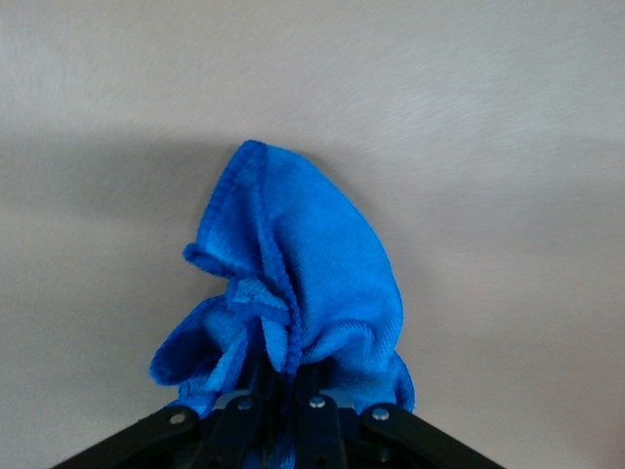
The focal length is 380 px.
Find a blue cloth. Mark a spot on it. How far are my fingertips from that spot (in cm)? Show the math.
Where the fingertips would meet: at (289, 373), depth: about 16.4 cm
Blue cloth: at (305, 264), depth: about 13.1 cm
Forward = object depth - fingertip depth = 13.1 - 16.4 = -3.3 cm
Right of the fingertips: about 0.8 cm
Down from the fingertips: about -5.0 cm
Distance = sqrt(forward^2 + right^2 + down^2) = sqrt((-3.3)^2 + 0.8^2 + (-5.0)^2) = 6.0 cm
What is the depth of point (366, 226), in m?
0.143
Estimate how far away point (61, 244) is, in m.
0.172
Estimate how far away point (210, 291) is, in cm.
17.9
